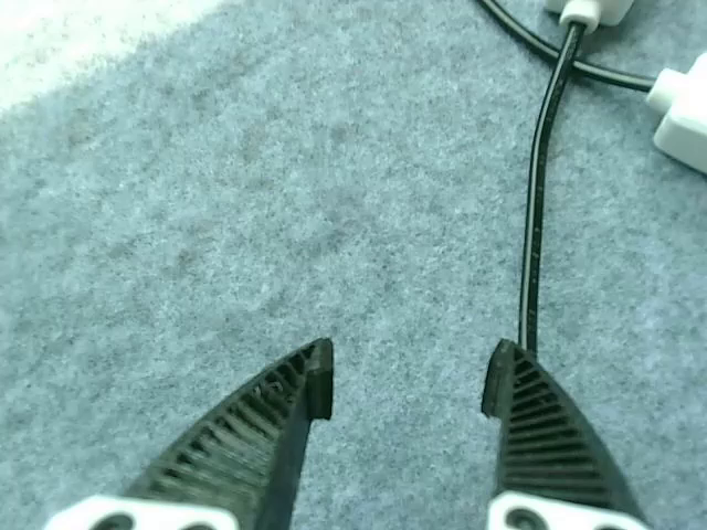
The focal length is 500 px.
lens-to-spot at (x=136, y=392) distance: 15.3 centimeters
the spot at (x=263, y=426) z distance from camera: 9.1 centimeters
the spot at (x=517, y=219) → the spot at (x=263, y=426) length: 10.3 centimeters
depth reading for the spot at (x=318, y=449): 14.5 centimeters
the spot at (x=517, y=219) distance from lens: 15.7 centimeters
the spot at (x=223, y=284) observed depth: 15.9 centimeters
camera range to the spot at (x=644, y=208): 15.5 centimeters
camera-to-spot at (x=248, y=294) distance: 15.8 centimeters
